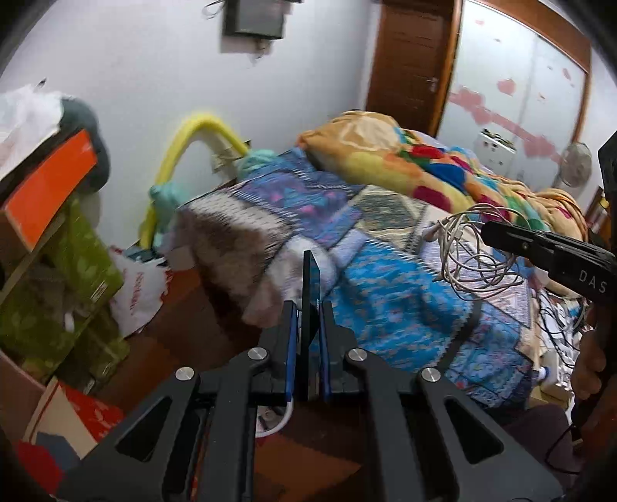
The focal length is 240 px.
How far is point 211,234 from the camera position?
457 mm

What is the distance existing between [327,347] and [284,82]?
1.707 metres

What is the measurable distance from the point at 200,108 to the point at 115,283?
0.886 meters

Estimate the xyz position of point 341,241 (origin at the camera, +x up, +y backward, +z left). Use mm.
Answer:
(16, -459, -63)

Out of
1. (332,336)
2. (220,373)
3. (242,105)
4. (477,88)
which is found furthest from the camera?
(477,88)

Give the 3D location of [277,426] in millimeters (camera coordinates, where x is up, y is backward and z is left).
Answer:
(-394, -416, 71)

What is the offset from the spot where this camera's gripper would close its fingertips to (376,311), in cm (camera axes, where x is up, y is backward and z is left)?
(-7.0, -25.3, -11.5)

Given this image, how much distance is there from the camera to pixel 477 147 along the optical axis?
145.4 cm

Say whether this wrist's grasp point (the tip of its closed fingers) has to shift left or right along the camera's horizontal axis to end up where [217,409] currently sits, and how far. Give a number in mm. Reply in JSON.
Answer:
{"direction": "left", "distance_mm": 25}

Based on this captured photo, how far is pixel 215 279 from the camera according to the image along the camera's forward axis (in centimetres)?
52.1

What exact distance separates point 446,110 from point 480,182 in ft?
5.393

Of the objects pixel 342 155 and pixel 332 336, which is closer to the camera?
pixel 332 336

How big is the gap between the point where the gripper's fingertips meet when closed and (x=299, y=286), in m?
0.275

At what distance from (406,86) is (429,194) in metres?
2.440

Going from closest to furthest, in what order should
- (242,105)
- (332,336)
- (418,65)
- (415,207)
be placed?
(332,336) < (415,207) < (242,105) < (418,65)

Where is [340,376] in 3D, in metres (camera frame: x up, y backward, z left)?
(-0.043, -0.071, -0.011)

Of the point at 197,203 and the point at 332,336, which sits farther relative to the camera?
the point at 197,203

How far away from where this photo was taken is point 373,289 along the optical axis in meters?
0.391

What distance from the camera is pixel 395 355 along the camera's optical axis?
369mm

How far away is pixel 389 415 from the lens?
50mm

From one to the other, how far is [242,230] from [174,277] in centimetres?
67.8

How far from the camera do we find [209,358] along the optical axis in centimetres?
68.4

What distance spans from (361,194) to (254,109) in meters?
1.043

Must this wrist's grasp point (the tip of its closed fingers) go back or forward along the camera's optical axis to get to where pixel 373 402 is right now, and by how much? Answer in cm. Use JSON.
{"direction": "back", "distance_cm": 7.5}

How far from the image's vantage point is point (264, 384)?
6.8cm

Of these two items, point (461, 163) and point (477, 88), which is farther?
point (477, 88)

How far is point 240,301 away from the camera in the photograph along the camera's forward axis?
47.6 cm
